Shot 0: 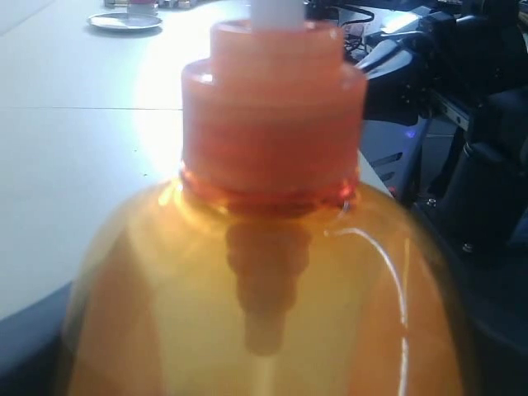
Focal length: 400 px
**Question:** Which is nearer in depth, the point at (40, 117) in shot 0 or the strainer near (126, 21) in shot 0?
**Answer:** point at (40, 117) in shot 0

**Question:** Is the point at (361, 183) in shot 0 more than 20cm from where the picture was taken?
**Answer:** Yes.

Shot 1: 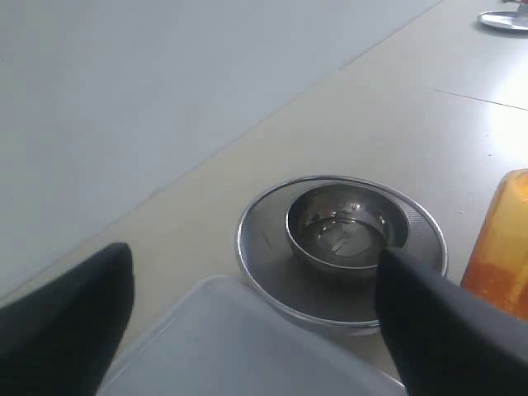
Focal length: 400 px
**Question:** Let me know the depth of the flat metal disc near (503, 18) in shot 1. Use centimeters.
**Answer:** 120.5

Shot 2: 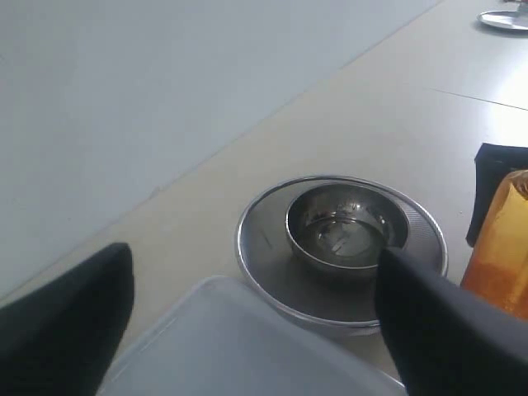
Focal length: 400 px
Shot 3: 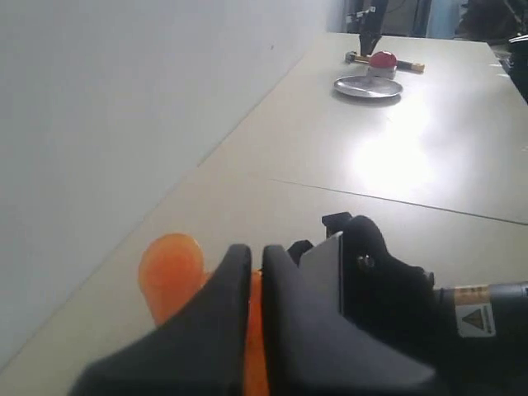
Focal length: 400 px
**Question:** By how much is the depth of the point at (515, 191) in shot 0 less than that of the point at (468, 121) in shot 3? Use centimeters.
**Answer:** 61.0

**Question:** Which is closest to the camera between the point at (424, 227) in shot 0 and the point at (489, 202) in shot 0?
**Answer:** point at (489, 202) in shot 0

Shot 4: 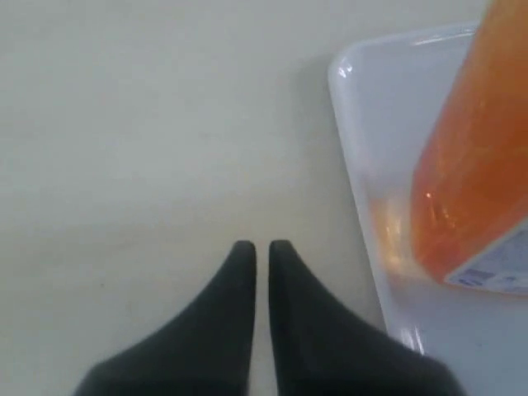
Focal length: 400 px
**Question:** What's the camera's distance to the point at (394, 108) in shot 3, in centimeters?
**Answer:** 102.6

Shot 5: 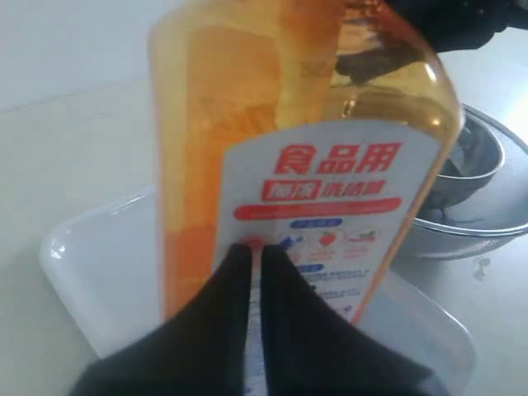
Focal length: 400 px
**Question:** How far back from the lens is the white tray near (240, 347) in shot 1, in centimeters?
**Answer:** 41.7

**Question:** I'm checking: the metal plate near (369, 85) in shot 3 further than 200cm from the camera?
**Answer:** No.

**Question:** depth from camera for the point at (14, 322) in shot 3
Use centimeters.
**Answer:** 42.7

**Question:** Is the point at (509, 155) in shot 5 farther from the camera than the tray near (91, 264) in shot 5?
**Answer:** Yes.

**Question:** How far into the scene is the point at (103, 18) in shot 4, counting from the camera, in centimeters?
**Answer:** 35.6

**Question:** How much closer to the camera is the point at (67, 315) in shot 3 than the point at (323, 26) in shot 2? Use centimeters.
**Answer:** 35.2

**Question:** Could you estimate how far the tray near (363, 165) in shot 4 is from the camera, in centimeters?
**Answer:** 26.6

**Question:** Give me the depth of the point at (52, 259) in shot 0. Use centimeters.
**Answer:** 37.0

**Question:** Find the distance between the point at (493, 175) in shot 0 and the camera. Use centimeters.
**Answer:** 34.2

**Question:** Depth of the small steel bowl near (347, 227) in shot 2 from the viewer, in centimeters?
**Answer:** 49.7

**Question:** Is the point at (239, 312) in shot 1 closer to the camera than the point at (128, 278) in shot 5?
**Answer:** No.

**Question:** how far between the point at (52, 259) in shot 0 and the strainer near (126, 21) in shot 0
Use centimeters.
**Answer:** 87.6

